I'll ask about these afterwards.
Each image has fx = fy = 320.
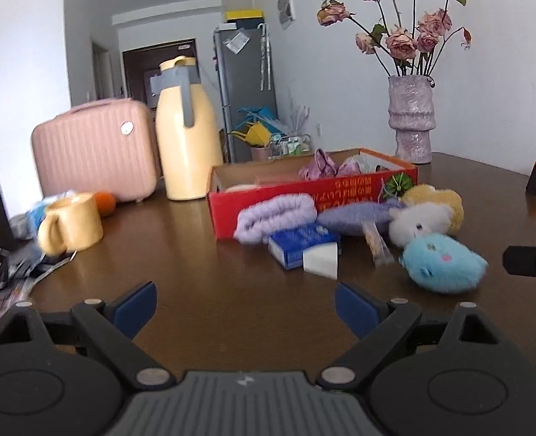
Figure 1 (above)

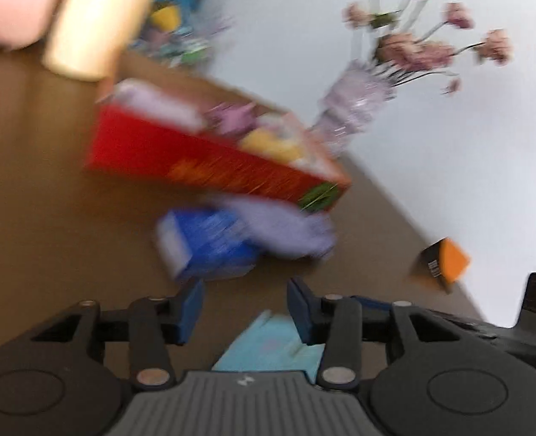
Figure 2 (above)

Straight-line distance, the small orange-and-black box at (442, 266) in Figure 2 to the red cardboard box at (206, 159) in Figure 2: 538 mm.
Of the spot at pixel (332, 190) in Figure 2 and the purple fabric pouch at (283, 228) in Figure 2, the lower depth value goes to the purple fabric pouch at (283, 228) in Figure 2.
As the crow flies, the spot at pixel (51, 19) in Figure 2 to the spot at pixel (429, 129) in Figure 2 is 907 mm.
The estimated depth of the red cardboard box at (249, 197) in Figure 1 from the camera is 444 mm.
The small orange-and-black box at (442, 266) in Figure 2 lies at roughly 593 mm from the camera.
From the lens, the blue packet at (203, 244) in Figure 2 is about 244 mm away.
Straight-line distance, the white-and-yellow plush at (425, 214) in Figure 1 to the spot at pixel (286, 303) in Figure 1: 199 mm.
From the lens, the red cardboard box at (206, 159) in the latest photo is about 313 mm away.
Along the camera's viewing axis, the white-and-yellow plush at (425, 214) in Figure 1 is 351 mm out.
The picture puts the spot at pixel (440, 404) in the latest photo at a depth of 46 mm.
